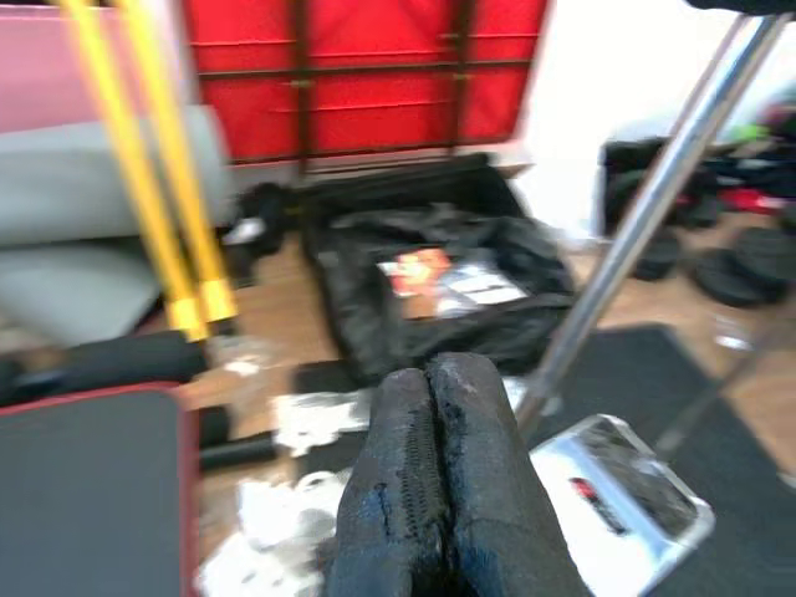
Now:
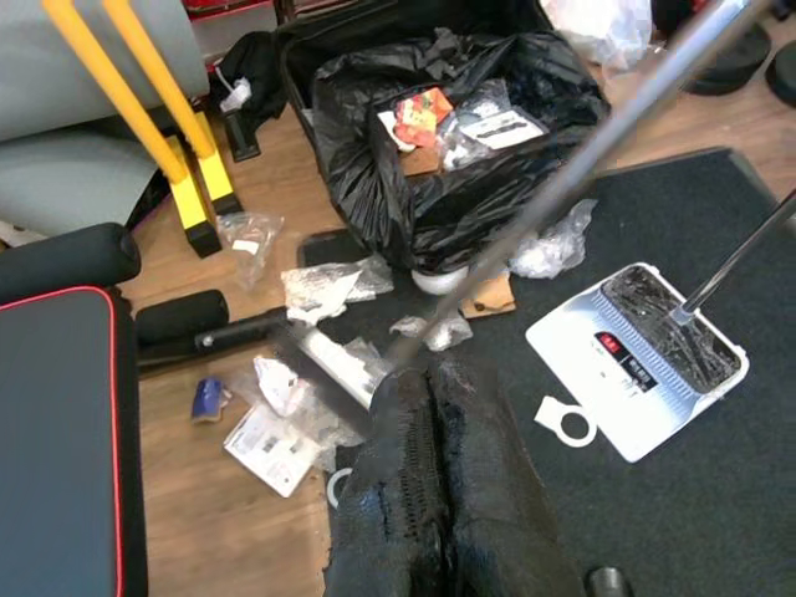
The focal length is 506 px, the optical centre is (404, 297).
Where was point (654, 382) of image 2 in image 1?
[626, 529]
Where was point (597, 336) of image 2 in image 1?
[571, 481]
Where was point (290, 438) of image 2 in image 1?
[271, 572]
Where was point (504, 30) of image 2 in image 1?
[486, 211]
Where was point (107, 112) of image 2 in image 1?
[131, 231]
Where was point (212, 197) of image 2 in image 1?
[211, 317]
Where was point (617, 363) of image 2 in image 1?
[591, 509]
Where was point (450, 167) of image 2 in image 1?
[443, 315]
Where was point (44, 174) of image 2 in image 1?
[55, 279]
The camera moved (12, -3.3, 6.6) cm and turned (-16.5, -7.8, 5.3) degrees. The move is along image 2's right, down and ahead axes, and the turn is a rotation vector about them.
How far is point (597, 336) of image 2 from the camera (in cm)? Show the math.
In image 1: (571, 481)
Lens distortion: small
With the camera's turn undone = (571, 481) rotated by (16.5, 7.8, -5.3) degrees = (650, 314)
Disparity in x = 650 - 597 = 53 px
Pixels from centre = 650 - 404 = 246 px
Depth = (focal length · move right - pixels from centre · move ahead) / disparity = (506 · 12 - 246 · 6.6) / 53 = (6072 - 1623.6) / 53 = 4448.4 / 53 = 83.9 cm
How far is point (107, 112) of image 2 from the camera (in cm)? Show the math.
In image 1: (131, 231)
Lens distortion: small
With the camera's turn undone = (131, 231) rotated by (16.5, 7.8, -5.3) degrees = (187, 106)
Disparity in x = 187 - 107 = 80 px
Pixels from centre = 187 - 404 = -217 px
Depth = (focal length · move right - pixels from centre · move ahead) / disparity = (506 · 12 - (-217) · 6.6) / 80 = (6072 - (-1432.2)) / 80 = 7504.2 / 80 = 93.8 cm
